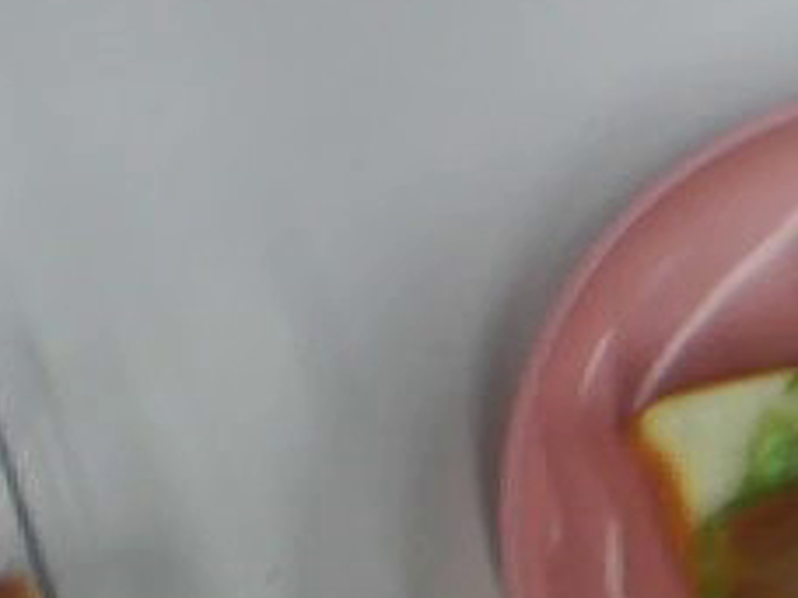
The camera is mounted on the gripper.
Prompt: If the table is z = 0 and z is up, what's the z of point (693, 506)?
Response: Its height is 28 millimeters.

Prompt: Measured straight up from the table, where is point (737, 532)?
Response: Its height is 33 millimeters.

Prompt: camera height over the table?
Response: The camera is at 381 millimeters.

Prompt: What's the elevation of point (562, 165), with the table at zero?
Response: It's 0 millimeters up.

